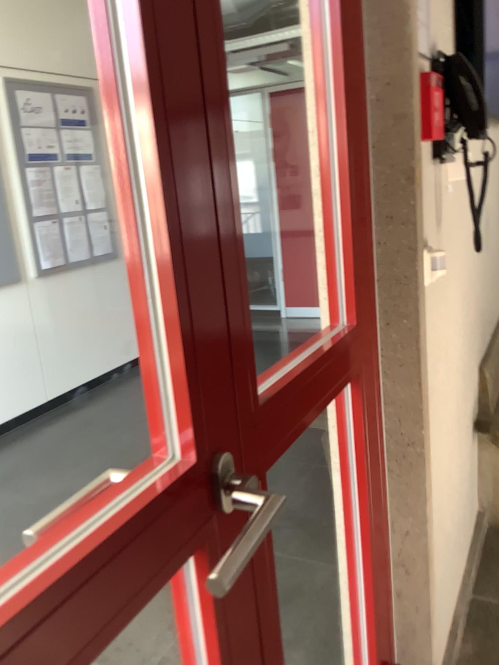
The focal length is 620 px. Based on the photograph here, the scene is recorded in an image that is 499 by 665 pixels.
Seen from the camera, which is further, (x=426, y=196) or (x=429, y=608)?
(x=426, y=196)

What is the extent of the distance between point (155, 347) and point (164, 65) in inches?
11.0

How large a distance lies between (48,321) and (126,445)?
42.7 inches

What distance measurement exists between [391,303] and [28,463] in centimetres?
264

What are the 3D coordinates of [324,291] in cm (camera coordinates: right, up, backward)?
(14, 8, -115)

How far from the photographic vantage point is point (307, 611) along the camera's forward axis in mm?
2004

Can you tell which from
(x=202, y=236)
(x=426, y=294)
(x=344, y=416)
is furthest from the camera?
(x=426, y=294)

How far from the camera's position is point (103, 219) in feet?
14.9

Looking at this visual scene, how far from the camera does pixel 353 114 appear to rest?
109 cm

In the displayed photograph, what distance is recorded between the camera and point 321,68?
3.44 feet

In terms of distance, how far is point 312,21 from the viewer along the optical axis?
1.05 meters

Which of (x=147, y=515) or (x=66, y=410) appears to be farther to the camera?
(x=66, y=410)

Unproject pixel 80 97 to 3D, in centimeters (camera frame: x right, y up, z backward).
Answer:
(-116, 162, -419)

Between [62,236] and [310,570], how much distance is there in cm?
282

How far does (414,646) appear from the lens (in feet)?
4.65

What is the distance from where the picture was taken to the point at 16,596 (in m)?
0.45

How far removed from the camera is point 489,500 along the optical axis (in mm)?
2353

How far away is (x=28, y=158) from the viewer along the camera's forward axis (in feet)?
12.4

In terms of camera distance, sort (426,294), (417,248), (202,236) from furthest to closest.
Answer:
(426,294) → (417,248) → (202,236)

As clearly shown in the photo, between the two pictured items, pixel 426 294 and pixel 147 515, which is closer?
pixel 147 515

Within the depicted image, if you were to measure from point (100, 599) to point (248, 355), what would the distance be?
12.3 inches

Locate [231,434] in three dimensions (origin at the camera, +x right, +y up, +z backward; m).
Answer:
(-0.02, -0.12, -0.71)

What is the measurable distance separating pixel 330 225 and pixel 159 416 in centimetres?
59
